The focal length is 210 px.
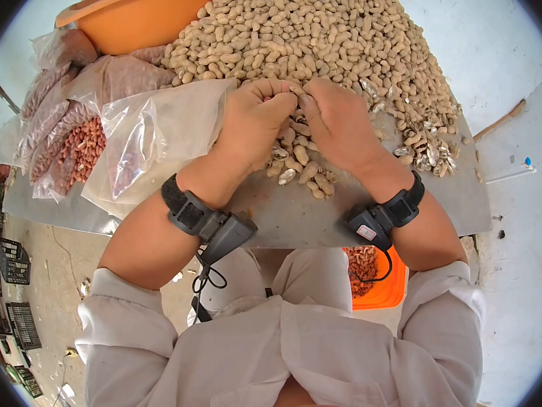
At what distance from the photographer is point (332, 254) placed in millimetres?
531

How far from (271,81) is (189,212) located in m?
0.164

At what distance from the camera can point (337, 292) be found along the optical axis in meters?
0.471

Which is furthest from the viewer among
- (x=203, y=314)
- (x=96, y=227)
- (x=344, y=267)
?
(x=344, y=267)

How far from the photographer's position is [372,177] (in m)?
0.200

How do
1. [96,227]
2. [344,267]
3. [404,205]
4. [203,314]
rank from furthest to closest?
[344,267] > [203,314] > [96,227] > [404,205]

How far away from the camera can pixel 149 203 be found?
190mm

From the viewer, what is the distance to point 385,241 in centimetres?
23.4

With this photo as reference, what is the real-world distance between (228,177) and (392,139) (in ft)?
0.966

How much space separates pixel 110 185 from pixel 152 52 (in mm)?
290

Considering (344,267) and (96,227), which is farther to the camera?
(344,267)

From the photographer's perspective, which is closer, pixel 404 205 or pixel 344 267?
pixel 404 205

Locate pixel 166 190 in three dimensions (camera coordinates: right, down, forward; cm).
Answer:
(-10.3, -1.3, 18.8)

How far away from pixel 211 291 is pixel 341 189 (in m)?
0.387

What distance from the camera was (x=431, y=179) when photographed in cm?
29.6

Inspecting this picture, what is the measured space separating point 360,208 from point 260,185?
132mm

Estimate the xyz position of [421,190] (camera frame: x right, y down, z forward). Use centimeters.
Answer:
(17.6, -1.5, 19.7)

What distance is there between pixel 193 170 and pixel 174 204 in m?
0.039

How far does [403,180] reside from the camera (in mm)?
196

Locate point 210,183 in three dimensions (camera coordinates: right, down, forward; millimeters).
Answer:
(-58, -19, 194)

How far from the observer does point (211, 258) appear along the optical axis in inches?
8.76

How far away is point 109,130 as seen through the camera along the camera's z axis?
0.827 ft
